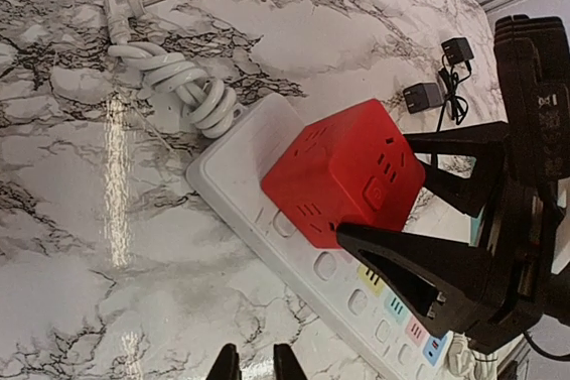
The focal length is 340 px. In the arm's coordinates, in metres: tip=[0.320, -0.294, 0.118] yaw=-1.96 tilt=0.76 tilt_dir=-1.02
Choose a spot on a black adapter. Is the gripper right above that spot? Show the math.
Black adapter: at (421, 98)
Going straight down, the gripper lands at: (166, 297)
Gap right in the picture: about 0.246 m
Gap up in the picture: about 0.169 m
Picture right, in the arm's axes = (cos(yaw), sin(yaw)) = (cos(-1.96), sin(-1.96)) = (-0.379, -0.925)
Picture up, in the arm's axes = (-sin(yaw), cos(yaw)) = (0.925, -0.379)
Move = gap right * picture right + gap up * picture up = 0.246 * (-0.379, -0.925) + 0.169 * (0.925, -0.379) = (0.063, -0.292) m
Target = tip + move = (0.320, -0.294) + (0.063, -0.292) = (0.383, -0.586) m
Length of the move = sqrt(0.063^2 + (-0.292)^2) = 0.299 m
Lined up (within 0.02 m)? 0.299 >= 0.02, so no
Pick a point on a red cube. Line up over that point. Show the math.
Red cube: at (351, 169)
Going straight down, the gripper lands at: (166, 297)
Gap right in the picture: about 0.065 m
Gap up in the picture: about 0.066 m
Picture right, in the arm's axes = (cos(yaw), sin(yaw)) = (cos(-1.96), sin(-1.96)) = (-0.379, -0.925)
Picture up, in the arm's axes = (-sin(yaw), cos(yaw)) = (0.925, -0.379)
Move = gap right * picture right + gap up * picture up = 0.065 * (-0.379, -0.925) + 0.066 * (0.925, -0.379) = (0.036, -0.085) m
Target = tip + move = (0.320, -0.294) + (0.036, -0.085) = (0.356, -0.379) m
Length of the move = sqrt(0.036^2 + (-0.085)^2) = 0.092 m
Lined up before moving (within 0.02 m)? 0.092 >= 0.02, so no
